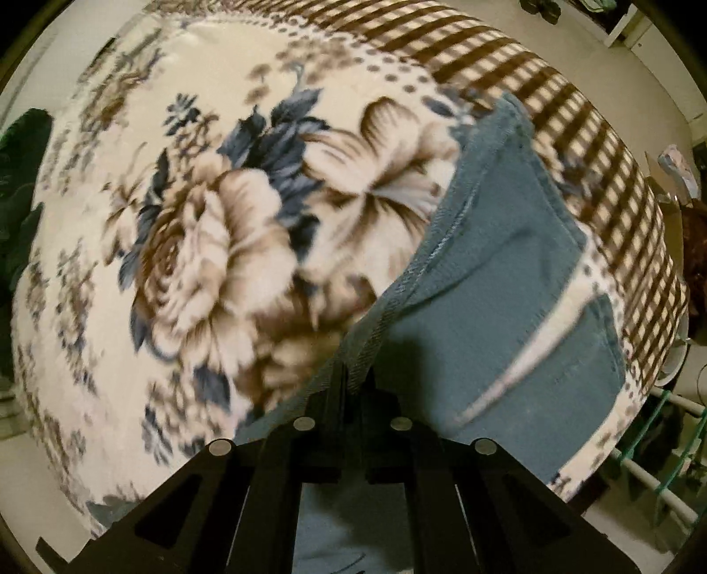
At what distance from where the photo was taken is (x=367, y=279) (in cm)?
19.0

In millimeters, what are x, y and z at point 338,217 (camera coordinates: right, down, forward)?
(-11, -59, 192)

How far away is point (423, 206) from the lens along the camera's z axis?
0.188 metres

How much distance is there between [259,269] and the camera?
19.7 cm

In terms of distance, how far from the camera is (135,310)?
215 millimetres

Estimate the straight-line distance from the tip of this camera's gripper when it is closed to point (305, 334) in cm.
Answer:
7.7

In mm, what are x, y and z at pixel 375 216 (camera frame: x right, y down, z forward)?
(16, -60, 190)

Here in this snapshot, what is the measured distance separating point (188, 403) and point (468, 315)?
9.96 inches

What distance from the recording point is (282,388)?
0.655 feet

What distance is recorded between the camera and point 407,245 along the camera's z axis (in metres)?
0.188

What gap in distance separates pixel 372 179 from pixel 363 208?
0.081ft

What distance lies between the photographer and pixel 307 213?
194 millimetres

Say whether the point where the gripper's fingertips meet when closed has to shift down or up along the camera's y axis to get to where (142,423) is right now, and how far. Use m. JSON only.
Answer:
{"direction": "down", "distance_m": 0.112}

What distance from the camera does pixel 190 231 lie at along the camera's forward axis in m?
0.204

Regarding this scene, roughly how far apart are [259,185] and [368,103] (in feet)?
0.381

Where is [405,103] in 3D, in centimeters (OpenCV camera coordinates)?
(4.5, -16.6, 18.5)

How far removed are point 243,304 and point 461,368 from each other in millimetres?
167

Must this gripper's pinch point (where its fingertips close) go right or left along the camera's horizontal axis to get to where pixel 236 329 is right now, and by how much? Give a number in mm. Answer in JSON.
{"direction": "left", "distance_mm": 95}

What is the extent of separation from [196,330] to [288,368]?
9.0 centimetres

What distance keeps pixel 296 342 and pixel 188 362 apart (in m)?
0.110

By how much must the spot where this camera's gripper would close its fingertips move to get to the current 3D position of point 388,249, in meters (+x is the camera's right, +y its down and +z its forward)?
(0.024, -0.071, 0.060)

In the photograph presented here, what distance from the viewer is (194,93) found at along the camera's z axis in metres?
0.204
